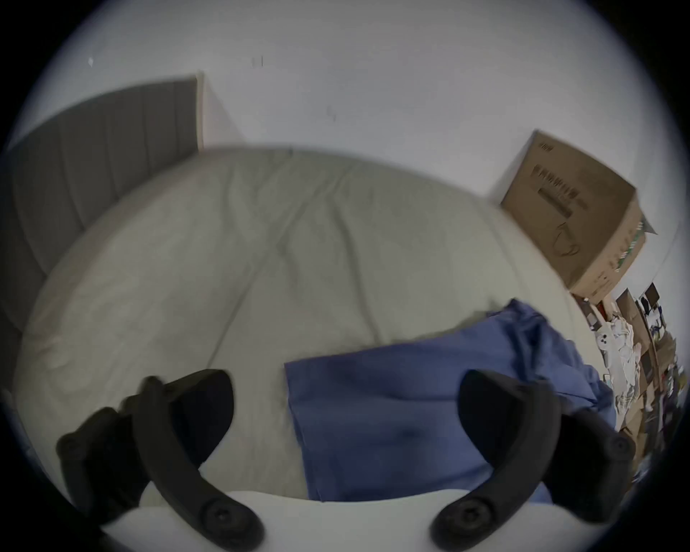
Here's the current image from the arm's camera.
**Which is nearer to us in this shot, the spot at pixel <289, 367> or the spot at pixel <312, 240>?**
the spot at pixel <289, 367>

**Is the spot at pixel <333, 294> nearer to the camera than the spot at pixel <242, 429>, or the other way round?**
the spot at pixel <242, 429>

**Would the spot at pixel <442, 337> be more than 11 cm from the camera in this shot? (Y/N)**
Y

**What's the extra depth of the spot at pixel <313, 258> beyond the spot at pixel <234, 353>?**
11.0 cm

